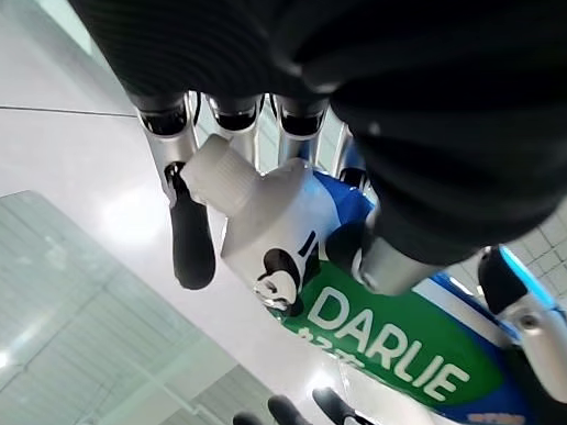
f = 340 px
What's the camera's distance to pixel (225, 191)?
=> 9.6 cm
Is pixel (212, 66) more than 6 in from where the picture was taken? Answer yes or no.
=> no
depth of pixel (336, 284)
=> 10.9 cm
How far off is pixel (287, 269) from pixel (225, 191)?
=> 2.8 cm
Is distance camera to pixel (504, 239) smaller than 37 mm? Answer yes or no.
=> no
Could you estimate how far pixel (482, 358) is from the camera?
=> 10.8 cm
